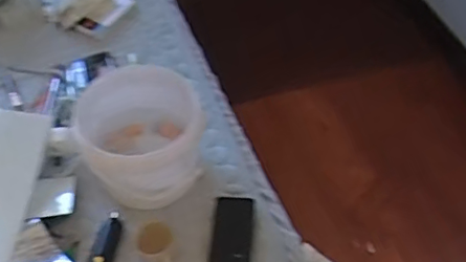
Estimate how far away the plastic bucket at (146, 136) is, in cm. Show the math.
Endpoints: (139, 64), (139, 209)
Physical size: about 24.2 cm
Size in the image = 209 - 64 = 145 px
Focal length: about 600 px
Depth = focal length * physical size / size in the image = 600 * 24.2 / 145 = 100.1 cm
